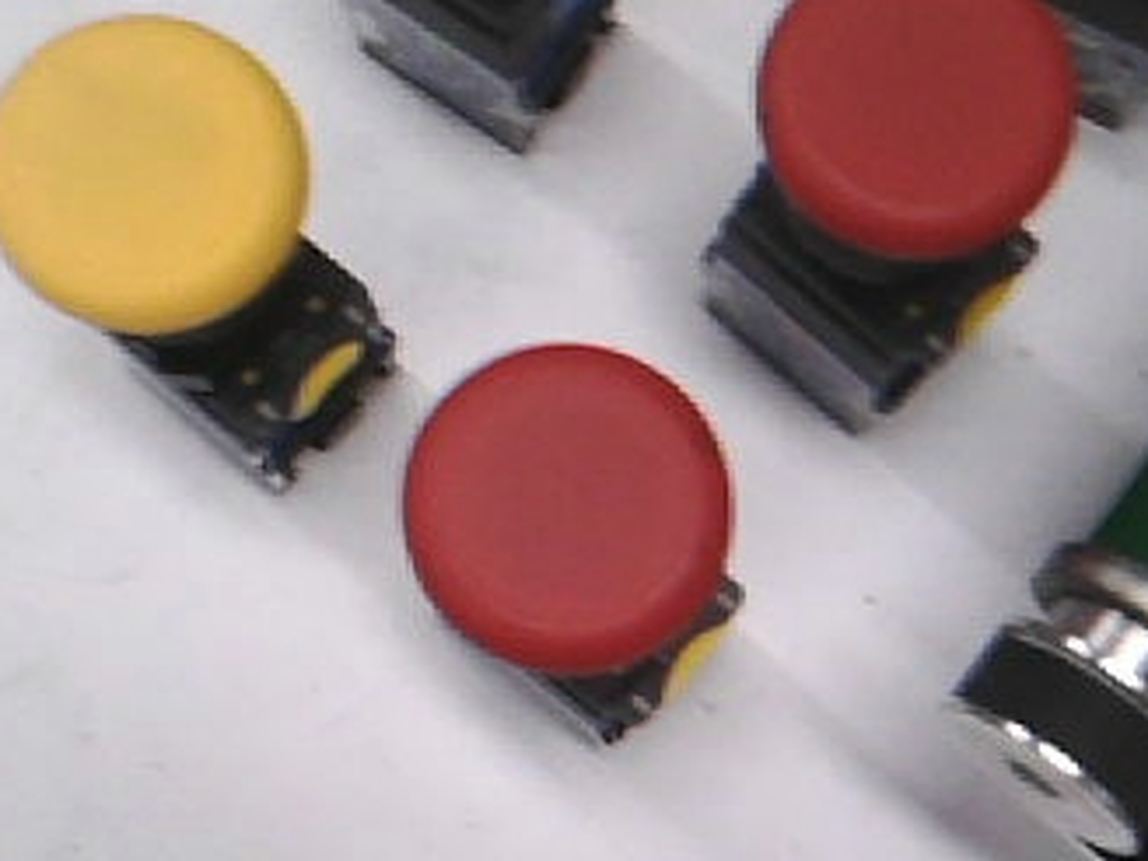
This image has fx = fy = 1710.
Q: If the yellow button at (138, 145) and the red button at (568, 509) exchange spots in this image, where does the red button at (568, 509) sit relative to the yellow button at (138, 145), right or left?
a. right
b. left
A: b
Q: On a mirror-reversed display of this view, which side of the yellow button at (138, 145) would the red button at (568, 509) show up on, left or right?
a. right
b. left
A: b
